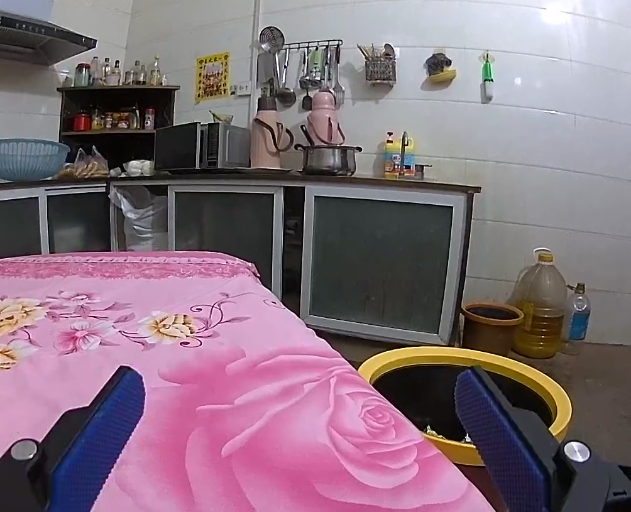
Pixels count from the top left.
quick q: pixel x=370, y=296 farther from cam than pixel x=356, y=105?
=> nope
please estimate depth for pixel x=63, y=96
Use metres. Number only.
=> 1.98
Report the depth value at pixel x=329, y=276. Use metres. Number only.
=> 1.53
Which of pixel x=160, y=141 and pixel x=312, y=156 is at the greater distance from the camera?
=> pixel x=160, y=141
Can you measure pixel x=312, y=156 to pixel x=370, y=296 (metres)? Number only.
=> 0.62
